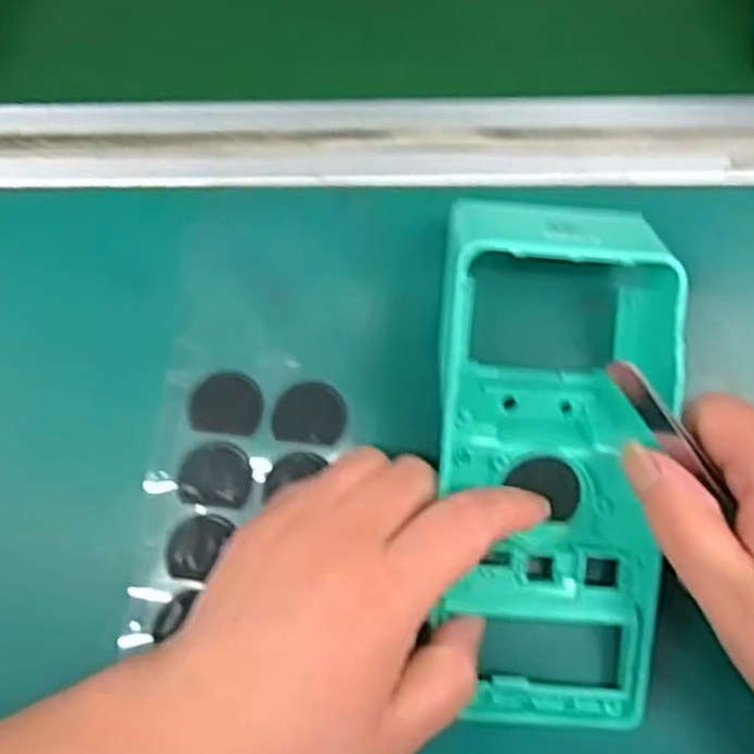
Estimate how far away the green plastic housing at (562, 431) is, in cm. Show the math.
Edges: (569, 208), (548, 726)
Physical span ≈ 19.5 cm
Span in pixels = √((569 − 548)² + (726 − 208)²) = 518 px
Focal length ≈ 850 px
Depth = focal length × physical span / span in pixels = 850 × 19.5 / 518 = 32.0 cm
